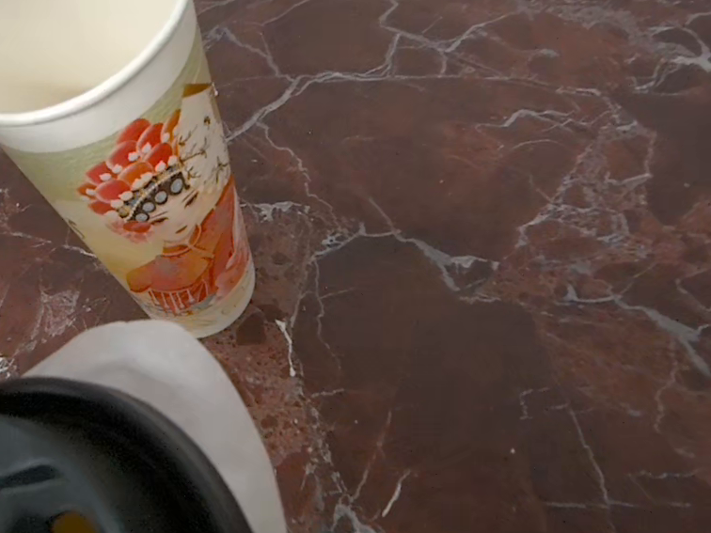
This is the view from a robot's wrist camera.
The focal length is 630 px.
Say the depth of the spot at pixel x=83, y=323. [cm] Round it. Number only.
31
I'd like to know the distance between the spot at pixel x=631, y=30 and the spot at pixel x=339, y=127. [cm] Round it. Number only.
15
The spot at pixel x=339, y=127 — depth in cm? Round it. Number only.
37
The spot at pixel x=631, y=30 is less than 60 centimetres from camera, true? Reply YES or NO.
YES.
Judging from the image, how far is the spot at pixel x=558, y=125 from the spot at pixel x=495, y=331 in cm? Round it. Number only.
11
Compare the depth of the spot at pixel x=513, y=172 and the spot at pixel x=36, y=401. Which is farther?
spot at pixel x=513, y=172
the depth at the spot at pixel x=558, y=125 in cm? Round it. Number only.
36
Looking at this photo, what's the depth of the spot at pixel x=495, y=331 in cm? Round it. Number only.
31
